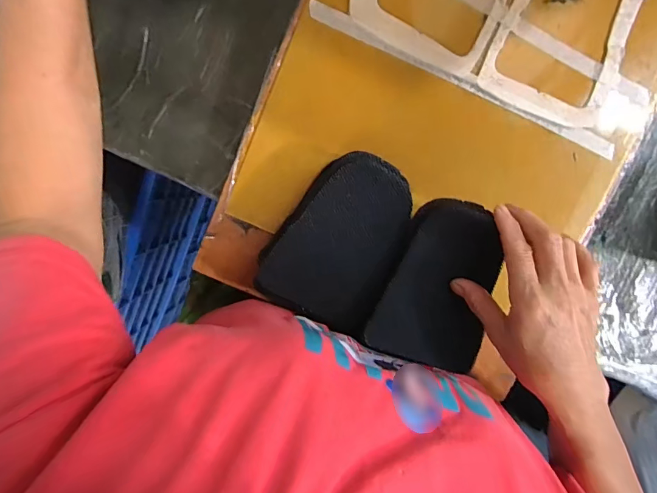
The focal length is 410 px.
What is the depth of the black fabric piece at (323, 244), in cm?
35.6
